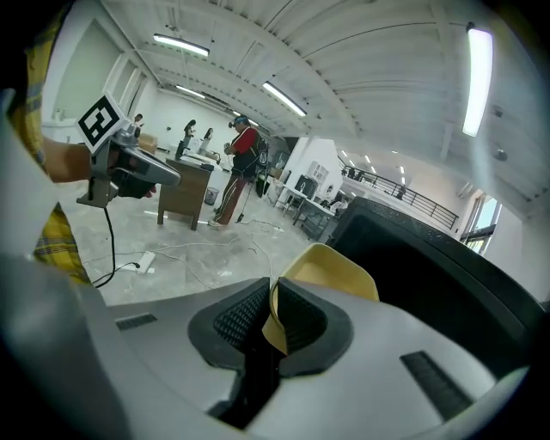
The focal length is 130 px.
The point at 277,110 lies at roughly 344.0 cm from the camera.
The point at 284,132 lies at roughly 479.7 cm from the camera.
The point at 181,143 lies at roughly 124.1 cm from the camera.
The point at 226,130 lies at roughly 482.6 cm from the camera.
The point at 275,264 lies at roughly 164.9 cm from the camera.
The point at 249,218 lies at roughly 254.2 cm from the camera.
